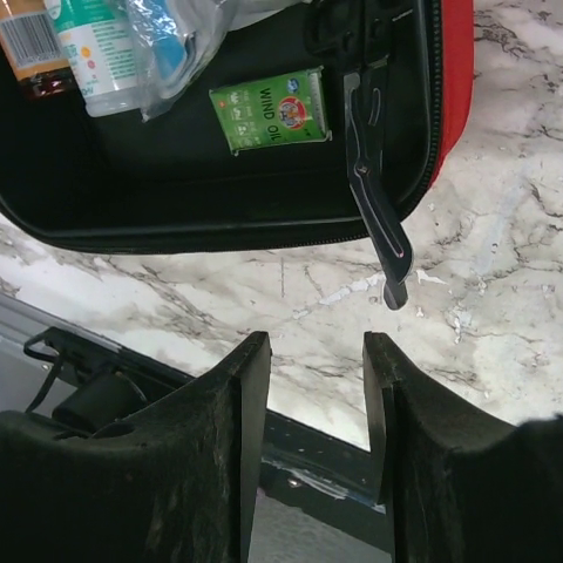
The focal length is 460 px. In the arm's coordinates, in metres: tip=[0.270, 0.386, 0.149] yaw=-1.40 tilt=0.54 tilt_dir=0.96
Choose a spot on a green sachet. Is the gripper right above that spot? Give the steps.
Green sachet: at (279, 110)
Where the gripper would land: (414, 208)
Error right in the picture ≈ -0.062 m
Error up in the picture ≈ 0.052 m
Picture right, in the arm's axes = (cos(yaw), sin(yaw)) = (cos(-1.40), sin(-1.40)) = (0.170, -0.985)
Picture up, in the arm's axes = (-sin(yaw), cos(yaw)) = (0.985, 0.170)
Move = error right * picture right + error up * picture up = -0.062 * (0.170, -0.985) + 0.052 * (0.985, 0.170) = (0.041, 0.070) m
Target = tip + move = (0.270, 0.386) + (0.041, 0.070) = (0.311, 0.456) m
Distance to move = sqrt(0.041^2 + 0.070^2) = 0.081 m
Lined up (within 0.02 m)? 0.081 >= 0.02, so no
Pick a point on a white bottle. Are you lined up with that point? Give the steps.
White bottle: at (94, 29)
Where the gripper would land: (414, 208)
Error right in the picture ≈ -0.146 m
Error up in the picture ≈ 0.087 m
Picture right, in the arm's axes = (cos(yaw), sin(yaw)) = (cos(-1.40), sin(-1.40)) = (0.170, -0.985)
Picture up, in the arm's axes = (-sin(yaw), cos(yaw)) = (0.985, 0.170)
Move = error right * picture right + error up * picture up = -0.146 * (0.170, -0.985) + 0.087 * (0.985, 0.170) = (0.061, 0.159) m
Target = tip + move = (0.270, 0.386) + (0.061, 0.159) = (0.331, 0.545) m
Distance to move = sqrt(0.061^2 + 0.159^2) = 0.170 m
Lined up (within 0.02 m)? 0.170 >= 0.02, so no
